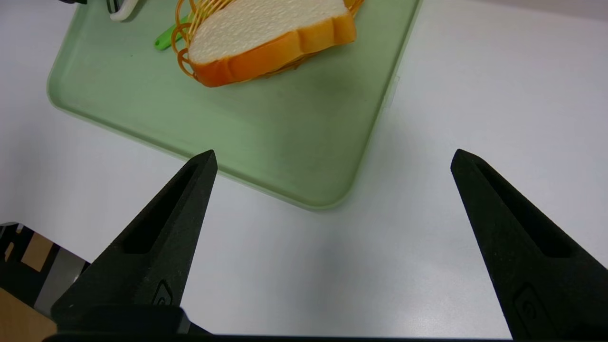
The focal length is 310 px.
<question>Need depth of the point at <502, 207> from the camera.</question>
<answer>about 3 in</answer>
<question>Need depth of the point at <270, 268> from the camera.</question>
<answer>about 11 in</answer>
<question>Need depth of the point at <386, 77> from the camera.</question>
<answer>about 11 in</answer>
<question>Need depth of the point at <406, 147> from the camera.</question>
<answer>about 11 in</answer>
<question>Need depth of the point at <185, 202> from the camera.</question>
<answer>about 3 in</answer>
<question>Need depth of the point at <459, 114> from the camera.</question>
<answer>about 10 in</answer>
